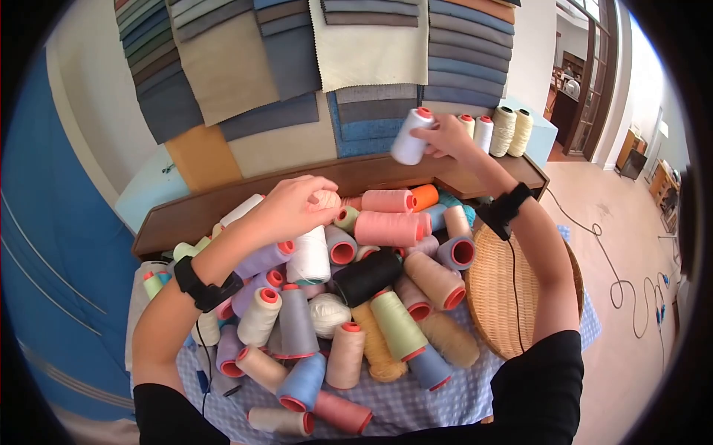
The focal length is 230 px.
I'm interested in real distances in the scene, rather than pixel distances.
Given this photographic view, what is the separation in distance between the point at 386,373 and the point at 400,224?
0.229m

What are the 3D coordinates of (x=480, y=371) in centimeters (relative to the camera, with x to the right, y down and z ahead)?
(22.6, 25.3, 27.6)

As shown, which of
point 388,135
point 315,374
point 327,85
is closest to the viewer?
point 315,374

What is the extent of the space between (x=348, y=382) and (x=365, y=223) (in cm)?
25.8

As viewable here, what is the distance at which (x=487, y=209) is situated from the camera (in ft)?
0.973

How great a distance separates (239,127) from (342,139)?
0.812 ft

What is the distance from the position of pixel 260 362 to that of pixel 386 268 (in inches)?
9.33

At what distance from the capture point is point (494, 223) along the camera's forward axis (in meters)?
0.291

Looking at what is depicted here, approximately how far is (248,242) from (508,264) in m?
0.496

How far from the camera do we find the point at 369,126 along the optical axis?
493mm

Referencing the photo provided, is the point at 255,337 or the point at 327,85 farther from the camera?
the point at 327,85

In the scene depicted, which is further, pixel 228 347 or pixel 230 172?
pixel 230 172

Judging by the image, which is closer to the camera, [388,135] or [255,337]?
[255,337]

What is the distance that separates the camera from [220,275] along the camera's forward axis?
20.3 centimetres

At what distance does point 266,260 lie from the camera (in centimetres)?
30.3

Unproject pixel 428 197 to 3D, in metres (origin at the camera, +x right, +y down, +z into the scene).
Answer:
(0.175, -0.054, 0.468)

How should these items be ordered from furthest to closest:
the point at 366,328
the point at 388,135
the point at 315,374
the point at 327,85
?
1. the point at 388,135
2. the point at 327,85
3. the point at 366,328
4. the point at 315,374

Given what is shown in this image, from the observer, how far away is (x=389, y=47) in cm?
32.7

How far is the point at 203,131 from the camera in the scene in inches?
16.79

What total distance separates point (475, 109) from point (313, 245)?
49.9cm

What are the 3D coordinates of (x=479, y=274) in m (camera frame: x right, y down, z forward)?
(0.260, 0.103, 0.388)

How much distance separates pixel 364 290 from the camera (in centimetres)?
32.2

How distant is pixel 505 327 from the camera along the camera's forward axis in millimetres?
318
